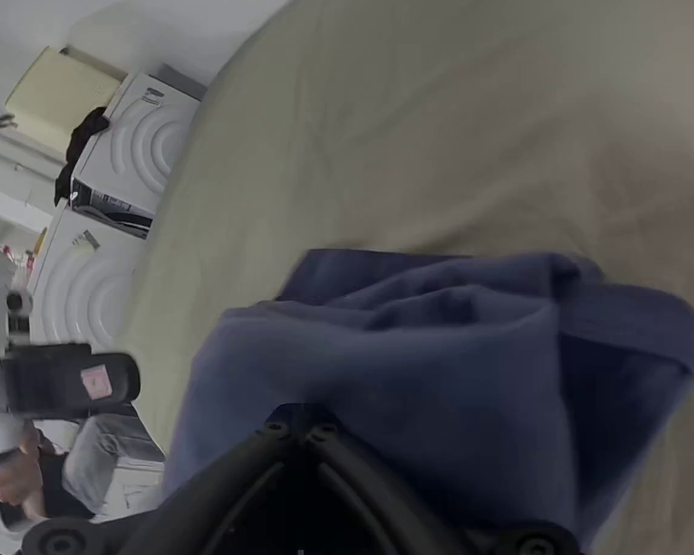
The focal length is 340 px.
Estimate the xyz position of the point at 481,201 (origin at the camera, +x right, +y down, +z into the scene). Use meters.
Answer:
(0.058, -0.032, 0.139)

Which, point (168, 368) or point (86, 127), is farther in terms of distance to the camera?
point (86, 127)

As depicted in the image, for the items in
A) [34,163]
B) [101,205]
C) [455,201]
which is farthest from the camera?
[34,163]

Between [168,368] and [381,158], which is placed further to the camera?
[168,368]

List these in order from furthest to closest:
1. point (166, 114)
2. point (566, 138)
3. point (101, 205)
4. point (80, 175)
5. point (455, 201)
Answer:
1. point (166, 114)
2. point (101, 205)
3. point (80, 175)
4. point (455, 201)
5. point (566, 138)

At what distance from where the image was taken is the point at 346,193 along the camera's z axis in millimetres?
215

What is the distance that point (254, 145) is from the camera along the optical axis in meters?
0.402

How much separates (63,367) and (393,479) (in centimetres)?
20.4

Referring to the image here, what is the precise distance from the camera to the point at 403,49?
22.2 centimetres

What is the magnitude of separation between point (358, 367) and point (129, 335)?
0.755 meters

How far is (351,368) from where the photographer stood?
11.2 cm

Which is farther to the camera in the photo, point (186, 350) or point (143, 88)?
point (143, 88)

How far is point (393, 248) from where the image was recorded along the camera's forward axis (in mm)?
169

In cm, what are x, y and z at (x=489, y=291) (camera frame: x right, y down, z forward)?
(4.8, 0.5, 11.1)

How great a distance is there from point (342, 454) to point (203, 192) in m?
0.544

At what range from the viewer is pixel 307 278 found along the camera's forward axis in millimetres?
192

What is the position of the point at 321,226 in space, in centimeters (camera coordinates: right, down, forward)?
(-1.7, -3.4, 22.5)

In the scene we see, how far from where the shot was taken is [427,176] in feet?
0.550

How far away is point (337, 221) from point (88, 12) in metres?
1.588

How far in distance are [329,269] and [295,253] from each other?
61 mm

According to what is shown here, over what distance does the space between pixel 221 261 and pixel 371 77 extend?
9.28 inches

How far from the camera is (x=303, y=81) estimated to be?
352mm

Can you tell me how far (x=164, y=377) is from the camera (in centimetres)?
38.4
